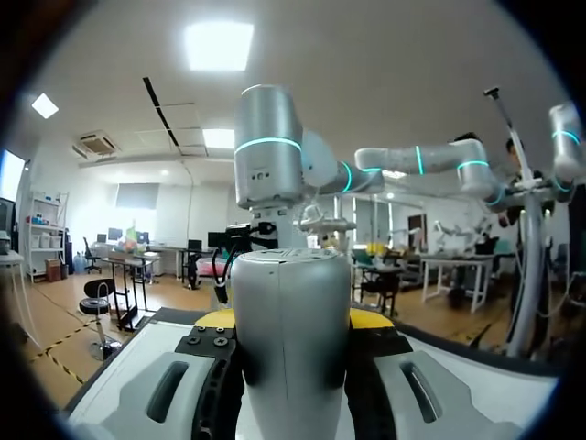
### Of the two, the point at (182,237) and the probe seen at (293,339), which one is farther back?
The point at (182,237).

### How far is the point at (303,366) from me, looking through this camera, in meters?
0.06 m.

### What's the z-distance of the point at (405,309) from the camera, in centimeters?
238 cm.

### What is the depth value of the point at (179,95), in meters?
1.60 m.

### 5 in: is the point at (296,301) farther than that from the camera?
No.

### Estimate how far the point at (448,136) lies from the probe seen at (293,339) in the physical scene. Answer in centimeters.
354 cm.

